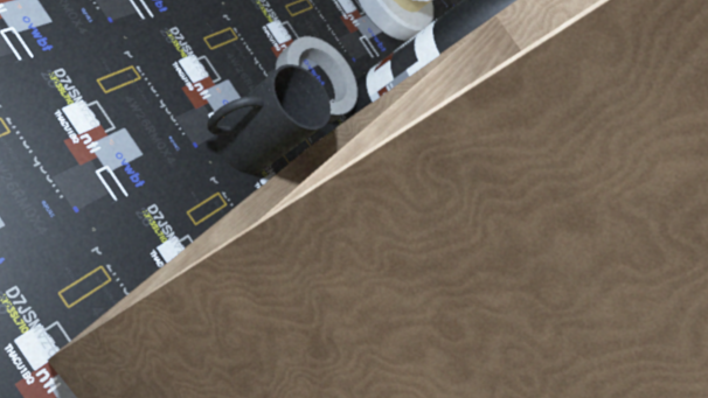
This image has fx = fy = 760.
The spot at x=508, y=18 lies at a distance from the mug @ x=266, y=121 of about 9.8in.
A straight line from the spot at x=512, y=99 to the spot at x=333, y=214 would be 4.4in long.
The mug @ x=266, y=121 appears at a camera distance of 29.4in.
